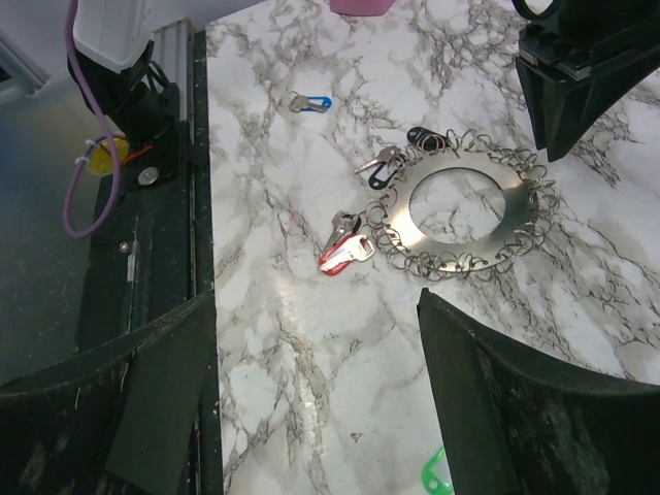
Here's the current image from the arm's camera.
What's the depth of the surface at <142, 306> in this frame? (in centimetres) 41.0 cm
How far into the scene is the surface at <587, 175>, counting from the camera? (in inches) 14.2 in
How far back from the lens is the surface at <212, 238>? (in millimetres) 438 mm
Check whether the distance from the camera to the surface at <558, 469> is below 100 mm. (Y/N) Y
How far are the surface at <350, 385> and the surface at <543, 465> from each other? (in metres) 0.265 m
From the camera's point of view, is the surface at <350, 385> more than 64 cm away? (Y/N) N
